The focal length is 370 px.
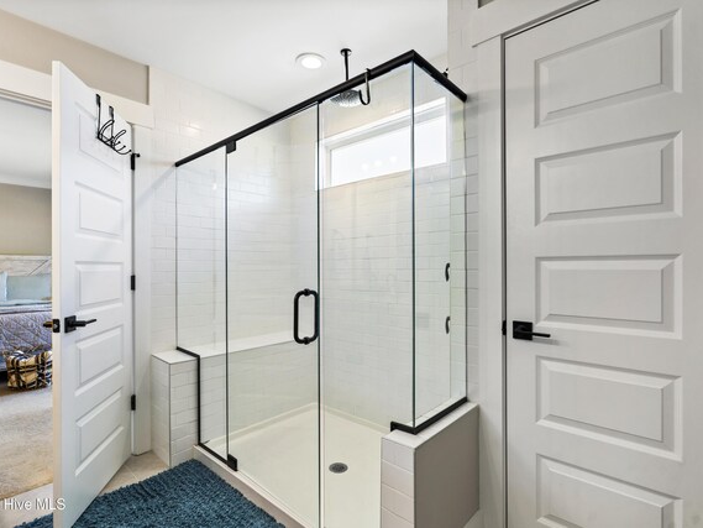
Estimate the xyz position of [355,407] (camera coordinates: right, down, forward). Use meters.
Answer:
(0.03, 0.95, 2.48)

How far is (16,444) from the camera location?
2.74 metres

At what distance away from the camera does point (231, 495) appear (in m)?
2.08

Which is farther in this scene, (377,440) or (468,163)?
(377,440)

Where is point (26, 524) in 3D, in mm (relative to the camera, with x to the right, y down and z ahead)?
(-1618, 1299, 1851)

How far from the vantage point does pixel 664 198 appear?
1.26 m

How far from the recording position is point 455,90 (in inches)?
64.4

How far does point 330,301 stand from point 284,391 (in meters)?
0.59

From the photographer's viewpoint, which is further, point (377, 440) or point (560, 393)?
point (377, 440)

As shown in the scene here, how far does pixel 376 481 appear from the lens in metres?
2.12

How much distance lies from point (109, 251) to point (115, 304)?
337 millimetres

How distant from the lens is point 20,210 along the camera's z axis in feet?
18.1

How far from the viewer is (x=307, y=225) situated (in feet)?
6.74

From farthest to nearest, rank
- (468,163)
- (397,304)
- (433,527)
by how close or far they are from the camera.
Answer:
(397,304), (468,163), (433,527)

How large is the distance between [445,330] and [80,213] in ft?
6.26

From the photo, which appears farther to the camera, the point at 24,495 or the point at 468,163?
the point at 24,495

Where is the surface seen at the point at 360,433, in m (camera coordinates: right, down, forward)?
(0.06, 1.10, 2.43)

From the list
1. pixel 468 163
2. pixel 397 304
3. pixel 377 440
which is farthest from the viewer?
pixel 377 440

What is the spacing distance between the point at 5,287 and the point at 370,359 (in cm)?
563

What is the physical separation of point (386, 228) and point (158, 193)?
5.51 feet

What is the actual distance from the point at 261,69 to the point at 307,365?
6.92 feet

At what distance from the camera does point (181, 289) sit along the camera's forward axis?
2773 mm

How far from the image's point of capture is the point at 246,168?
2.36m
